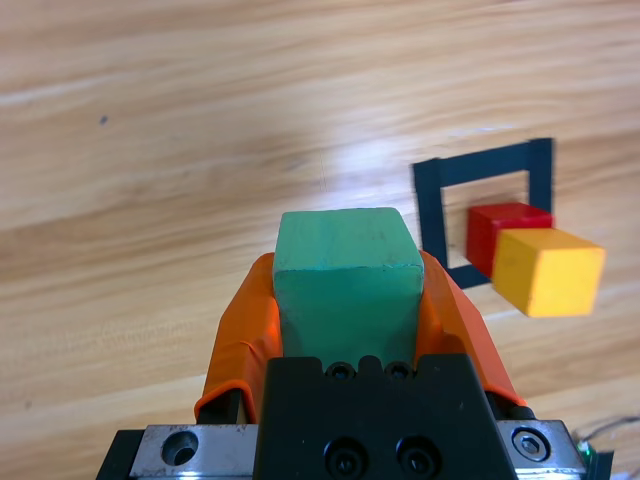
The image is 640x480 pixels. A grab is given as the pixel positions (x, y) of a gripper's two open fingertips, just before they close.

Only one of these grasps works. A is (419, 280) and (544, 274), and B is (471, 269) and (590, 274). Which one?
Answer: B

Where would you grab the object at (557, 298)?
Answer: [[485, 306], [583, 219]]

